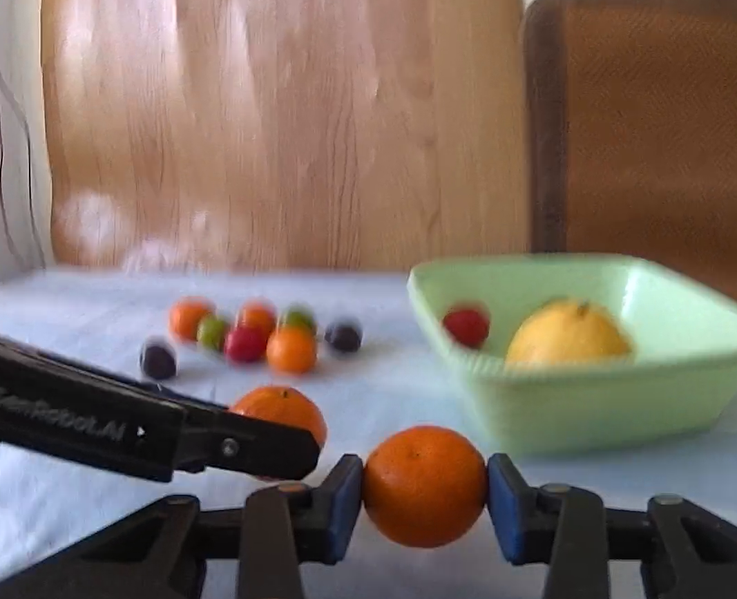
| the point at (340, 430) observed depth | 25.4cm. |
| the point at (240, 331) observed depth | 33.4cm. |
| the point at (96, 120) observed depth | 68.0cm. |
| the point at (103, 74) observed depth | 64.6cm. |
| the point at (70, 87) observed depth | 68.2cm. |
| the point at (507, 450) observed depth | 21.6cm. |
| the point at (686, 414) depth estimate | 20.4cm. |
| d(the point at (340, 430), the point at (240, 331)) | 11.6cm. |
